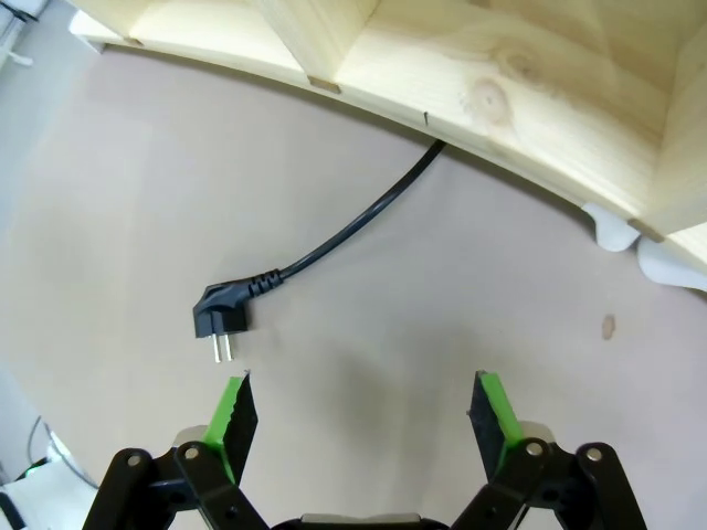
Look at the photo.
Which of these two is further from the camera: point (521,428), point (285,411)?

Point (285,411).

What is the distance between the camera and point (348,303)?

Approx. 10.0 inches.

Point (488,362) and point (201,414): which of them is farther from the lens?

Point (201,414).

I need to know which is nearer the camera, point (48,490) or point (398,409).

Point (398,409).

